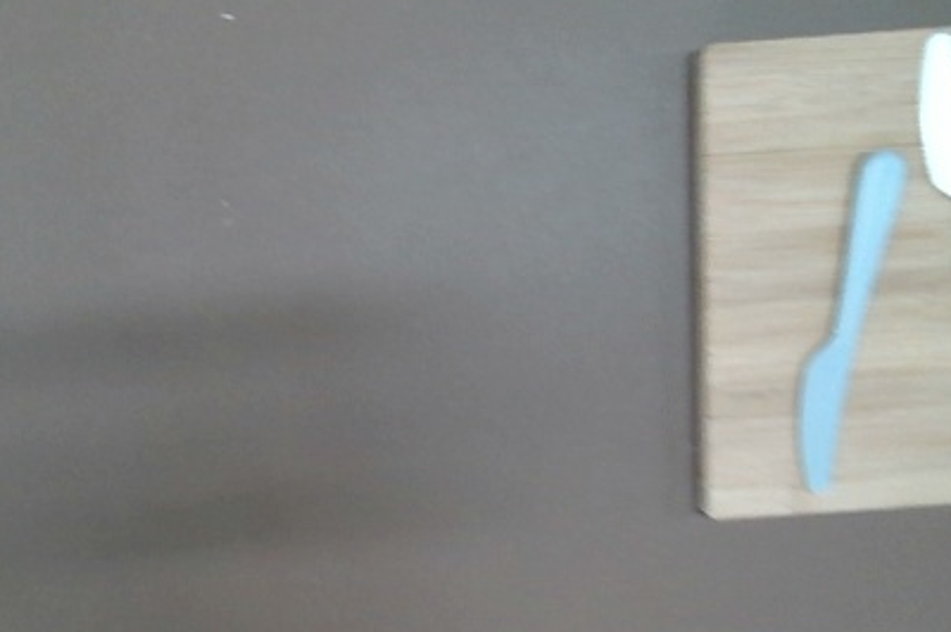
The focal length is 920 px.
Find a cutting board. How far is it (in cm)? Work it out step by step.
Location: (935, 262)
Edges: (927, 31), (941, 504)
Apparent size = sqrt((941 - 927)^2 + (504 - 31)^2) = 473 px
True size ≈ 23.7 cm
Depth = focal length * true size / apparent size = 920 * 23.7 / 473 = 46.1 cm
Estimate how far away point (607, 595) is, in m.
0.505
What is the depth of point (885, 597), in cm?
50.7
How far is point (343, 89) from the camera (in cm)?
45.1
